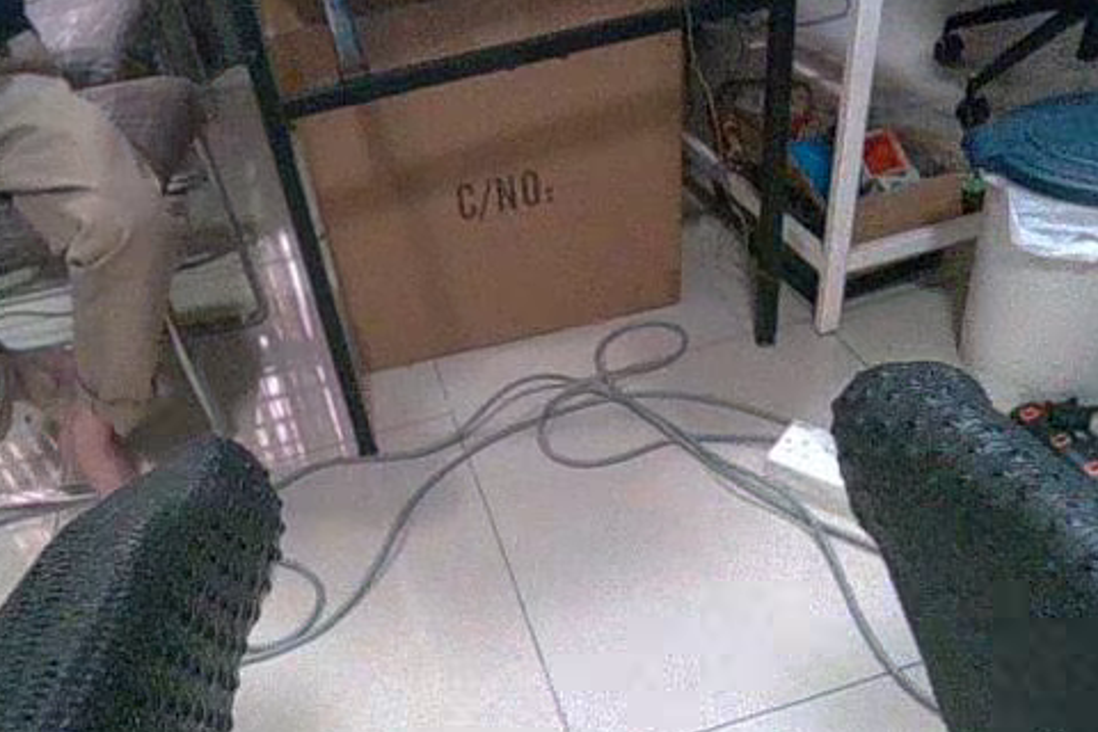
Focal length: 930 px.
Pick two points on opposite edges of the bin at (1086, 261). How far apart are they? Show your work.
True span ~ 35.6 cm
Opposite edges: (1086, 97), (1086, 401)
Span in the image = 401 - 97 = 304 px
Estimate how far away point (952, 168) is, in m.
1.335
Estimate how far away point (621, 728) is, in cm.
90.7
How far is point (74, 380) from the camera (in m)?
1.191
